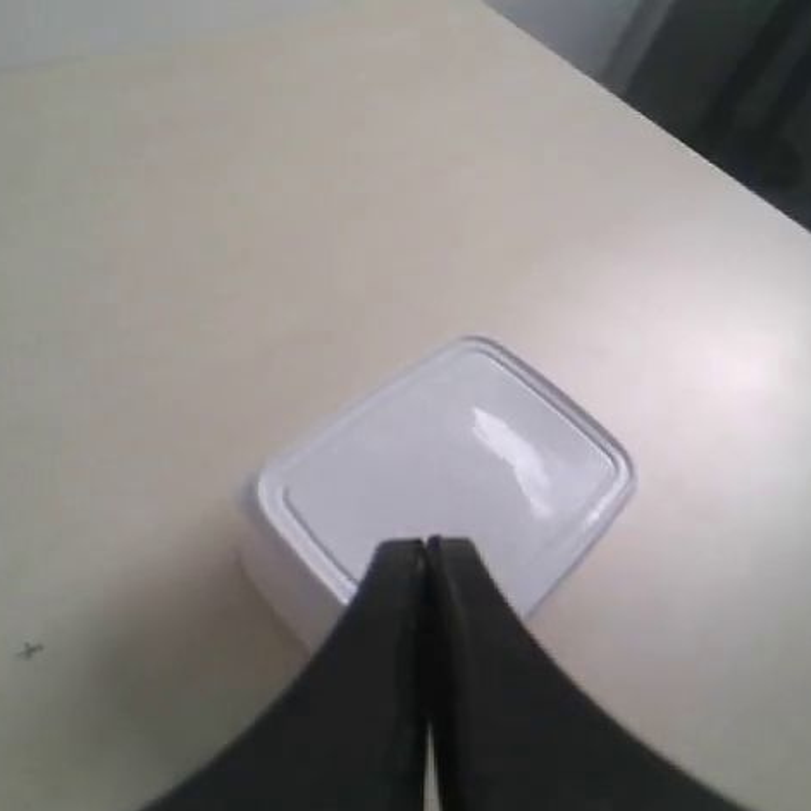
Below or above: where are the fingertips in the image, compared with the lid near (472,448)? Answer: Below
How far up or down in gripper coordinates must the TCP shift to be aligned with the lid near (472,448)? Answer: Down 11.1cm
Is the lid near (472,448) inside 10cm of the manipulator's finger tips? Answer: No
